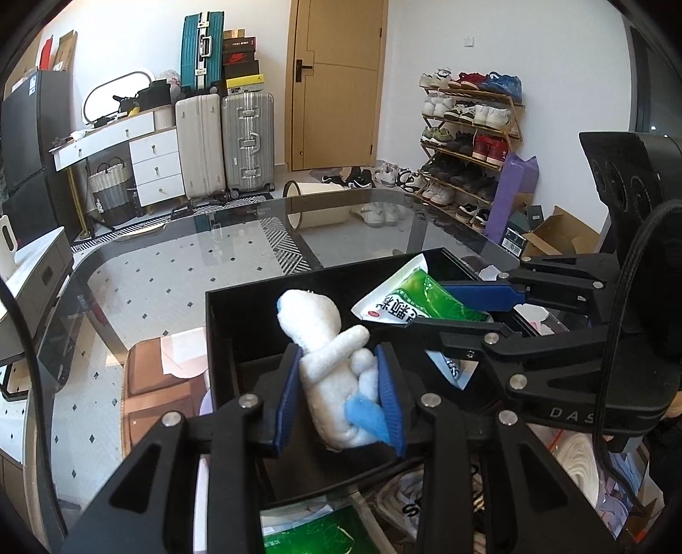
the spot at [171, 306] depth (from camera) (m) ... 0.23
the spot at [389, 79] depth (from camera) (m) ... 1.88
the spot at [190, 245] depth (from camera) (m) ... 0.34
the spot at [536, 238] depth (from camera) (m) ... 0.97
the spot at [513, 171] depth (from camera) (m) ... 1.04
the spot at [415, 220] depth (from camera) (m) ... 0.45
